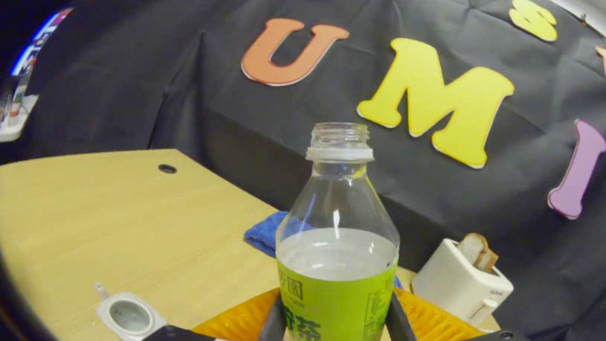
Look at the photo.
how far the white toaster at pixel [461, 281] from pixel [457, 71]
Answer in mm. A rough figure will do. Leave out the unit. 582
Does pixel [442, 244] lie beyond 200 mm of the camera? Yes
For this image, determine the depth of the white toaster at pixel [461, 281]. Answer in mm. A rough figure will do. Leave out the unit. 300
